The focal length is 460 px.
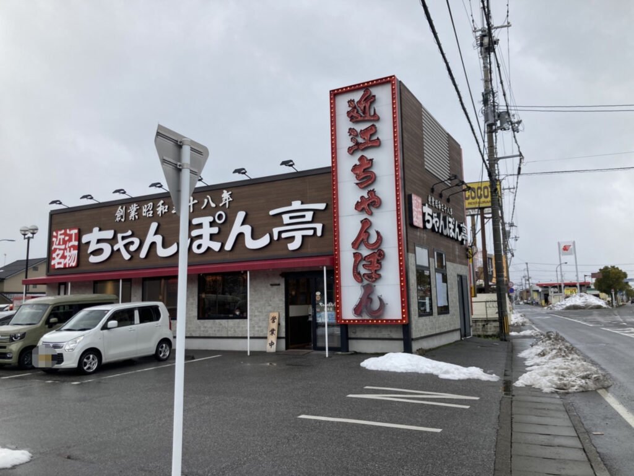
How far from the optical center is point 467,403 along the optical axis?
7.21 meters

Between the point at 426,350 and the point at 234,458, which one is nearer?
the point at 234,458

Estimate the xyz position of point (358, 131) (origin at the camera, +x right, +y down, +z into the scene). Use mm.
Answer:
(1180, -3044, 13141)

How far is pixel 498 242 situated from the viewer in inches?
698

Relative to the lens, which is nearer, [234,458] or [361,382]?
[234,458]

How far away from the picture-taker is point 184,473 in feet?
14.3

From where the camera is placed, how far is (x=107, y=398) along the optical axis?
7.93 m

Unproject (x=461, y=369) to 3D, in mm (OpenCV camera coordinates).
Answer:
(3127, 2833, 9914)

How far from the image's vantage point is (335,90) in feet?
44.3

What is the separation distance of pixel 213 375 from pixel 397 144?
299 inches

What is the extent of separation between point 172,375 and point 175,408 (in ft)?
25.0

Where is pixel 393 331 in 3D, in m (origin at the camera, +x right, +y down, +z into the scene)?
(2.07, 2.54, 12.42)

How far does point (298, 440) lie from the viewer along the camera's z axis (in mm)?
5336

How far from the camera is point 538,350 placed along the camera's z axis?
13.0m

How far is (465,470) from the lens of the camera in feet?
14.4

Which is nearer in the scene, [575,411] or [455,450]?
[455,450]

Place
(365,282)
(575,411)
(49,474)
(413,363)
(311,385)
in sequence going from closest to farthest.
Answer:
(49,474) → (575,411) → (311,385) → (413,363) → (365,282)

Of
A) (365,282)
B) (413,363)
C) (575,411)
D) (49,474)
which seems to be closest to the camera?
(49,474)

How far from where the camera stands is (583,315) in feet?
127

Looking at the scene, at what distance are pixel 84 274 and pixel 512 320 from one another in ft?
89.4

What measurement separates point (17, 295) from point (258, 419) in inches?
2012

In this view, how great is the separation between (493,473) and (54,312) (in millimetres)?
12484

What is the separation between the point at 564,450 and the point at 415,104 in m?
11.8
